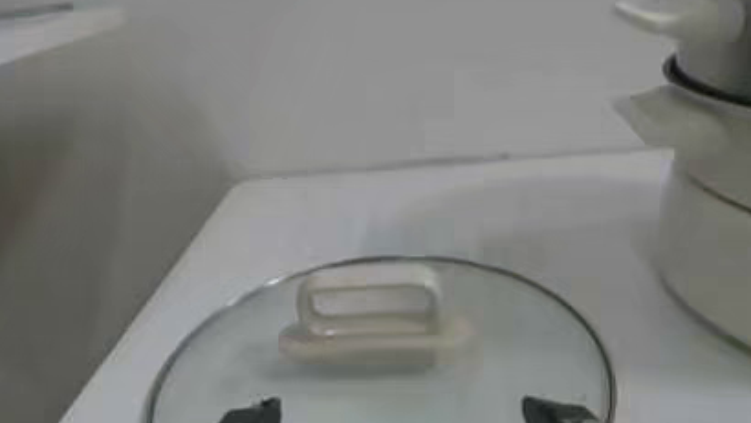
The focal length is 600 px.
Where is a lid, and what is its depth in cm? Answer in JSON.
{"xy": [400, 348], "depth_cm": 36.2}
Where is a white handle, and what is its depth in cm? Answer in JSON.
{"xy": [689, 15], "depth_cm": 31.2}
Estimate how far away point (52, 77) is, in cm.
69.4
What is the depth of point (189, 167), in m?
0.73
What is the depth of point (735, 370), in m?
0.35
